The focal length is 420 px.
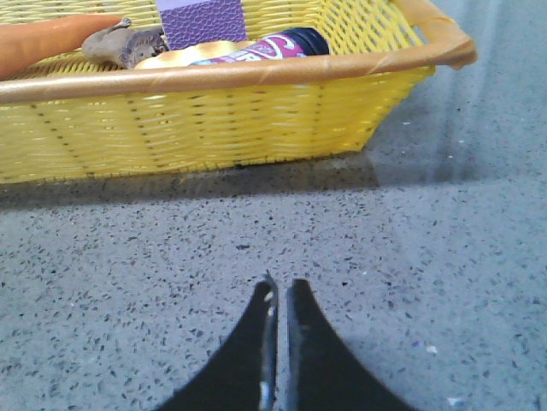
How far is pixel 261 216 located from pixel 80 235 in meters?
0.089

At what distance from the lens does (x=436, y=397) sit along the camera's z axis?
0.432 ft

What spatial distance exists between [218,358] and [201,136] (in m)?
0.142

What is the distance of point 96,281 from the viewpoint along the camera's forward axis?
0.182m

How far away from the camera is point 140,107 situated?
0.181m

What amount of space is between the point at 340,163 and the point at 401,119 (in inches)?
2.55

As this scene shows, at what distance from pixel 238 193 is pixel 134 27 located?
0.266 metres

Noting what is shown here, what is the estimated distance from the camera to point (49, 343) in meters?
0.159

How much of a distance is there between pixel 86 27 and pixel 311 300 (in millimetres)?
369

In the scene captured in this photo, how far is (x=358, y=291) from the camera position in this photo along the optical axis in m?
0.166

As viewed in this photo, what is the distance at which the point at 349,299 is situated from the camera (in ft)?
0.537

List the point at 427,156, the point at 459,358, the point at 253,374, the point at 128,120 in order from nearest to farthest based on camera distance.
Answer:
the point at 253,374, the point at 459,358, the point at 128,120, the point at 427,156

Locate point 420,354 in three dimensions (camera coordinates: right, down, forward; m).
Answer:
(0.049, 0.054, 0.143)

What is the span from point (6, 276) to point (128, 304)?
64 millimetres

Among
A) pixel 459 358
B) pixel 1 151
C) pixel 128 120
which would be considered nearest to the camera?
pixel 459 358

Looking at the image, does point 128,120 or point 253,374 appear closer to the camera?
point 253,374

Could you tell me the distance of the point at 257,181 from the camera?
23.0cm

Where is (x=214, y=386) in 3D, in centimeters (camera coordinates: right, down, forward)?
(-1.0, 3.1, 6.9)

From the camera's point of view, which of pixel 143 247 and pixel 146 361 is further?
pixel 143 247

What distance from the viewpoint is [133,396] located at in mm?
140

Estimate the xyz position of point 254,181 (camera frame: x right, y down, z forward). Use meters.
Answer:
(-0.012, -0.009, 0.231)

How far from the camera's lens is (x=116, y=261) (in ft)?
0.624

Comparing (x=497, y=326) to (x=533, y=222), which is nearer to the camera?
(x=497, y=326)
